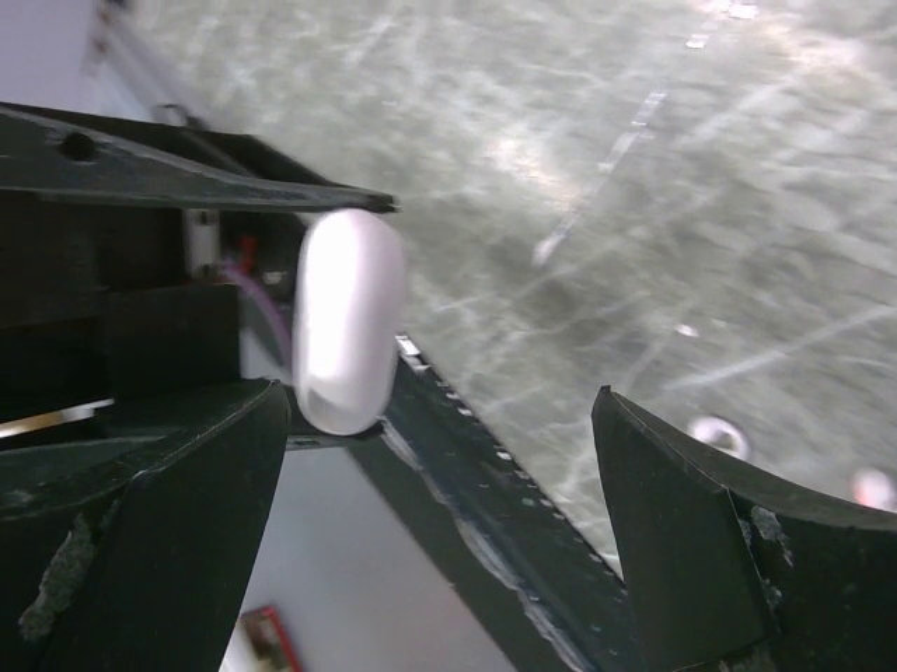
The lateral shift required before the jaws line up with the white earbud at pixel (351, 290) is 2 cm to the left.
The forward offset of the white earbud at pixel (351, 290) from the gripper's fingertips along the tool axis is 2 cm.
